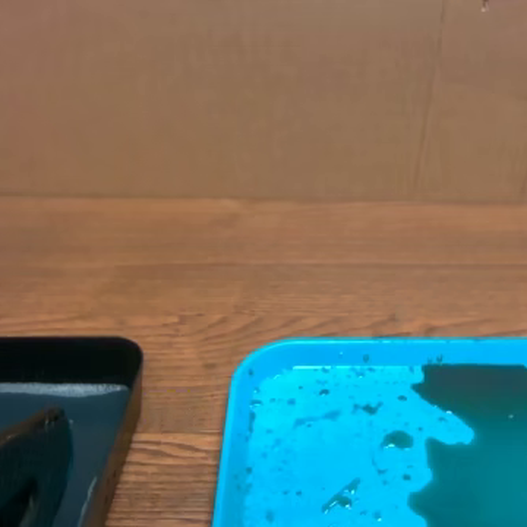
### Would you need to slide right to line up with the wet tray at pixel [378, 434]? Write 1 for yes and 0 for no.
1

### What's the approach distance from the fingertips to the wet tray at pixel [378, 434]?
about 14.7 cm

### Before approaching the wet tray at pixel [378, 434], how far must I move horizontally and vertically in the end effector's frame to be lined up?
right by 4.7 cm and down by 15.1 cm

